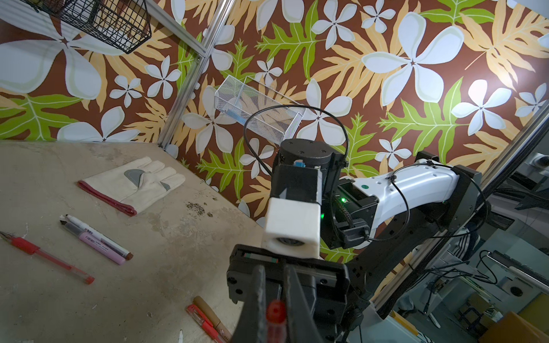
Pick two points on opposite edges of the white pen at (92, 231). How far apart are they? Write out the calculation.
Actual size ≈ 13.1 cm
Endpoints: (67, 214), (131, 258)
Apparent size = √((131 − 67)² + (258 − 214)²) = 78 px
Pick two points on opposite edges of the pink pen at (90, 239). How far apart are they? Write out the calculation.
Actual size ≈ 12.2 cm
Endpoints: (62, 220), (123, 263)
Apparent size = √((123 − 62)² + (263 − 220)²) = 75 px
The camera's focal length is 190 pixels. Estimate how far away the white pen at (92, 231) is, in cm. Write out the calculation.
Distance = focal length × actual size ÷ apparent size = 190 × 13.1 ÷ 78 = 31.9 cm
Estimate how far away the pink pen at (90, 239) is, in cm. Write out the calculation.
Distance = focal length × actual size ÷ apparent size = 190 × 12.2 ÷ 75 = 30.9 cm
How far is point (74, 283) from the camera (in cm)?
27.0
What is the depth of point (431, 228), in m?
0.351
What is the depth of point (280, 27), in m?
0.680
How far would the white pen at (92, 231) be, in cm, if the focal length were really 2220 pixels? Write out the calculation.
Distance = focal length × actual size ÷ apparent size = 2220 × 13.1 ÷ 78 = 372.8 cm
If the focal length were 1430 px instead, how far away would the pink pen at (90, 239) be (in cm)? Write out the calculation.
Distance = focal length × actual size ÷ apparent size = 1430 × 12.2 ÷ 75 = 232.6 cm
